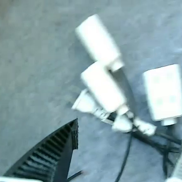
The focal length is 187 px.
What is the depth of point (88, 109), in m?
0.204
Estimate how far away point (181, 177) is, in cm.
7.9
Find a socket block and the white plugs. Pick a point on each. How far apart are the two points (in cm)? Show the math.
Socket block: at (164, 93), depth ≈ 17.5 cm
White plugs: at (102, 87), depth ≈ 17.9 cm
Difference across the image ≈ 5.8 cm
Depth difference = 17.9 − 17.5 = 0.4 cm
Straight-line distance = √(difference across the image² + depth difference²) = √(5.8² + 0.4²) = 5.8 cm
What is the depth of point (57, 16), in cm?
21.8
